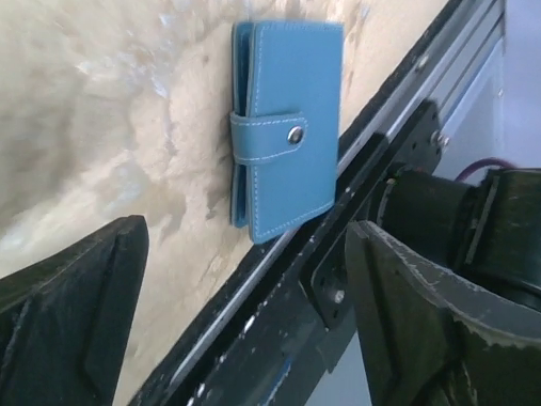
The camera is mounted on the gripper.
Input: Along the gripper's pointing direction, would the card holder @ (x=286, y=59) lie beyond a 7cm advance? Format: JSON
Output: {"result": true}
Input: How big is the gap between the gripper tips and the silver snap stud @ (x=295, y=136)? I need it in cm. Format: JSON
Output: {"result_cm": 8.9}
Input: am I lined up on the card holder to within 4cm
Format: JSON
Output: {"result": true}
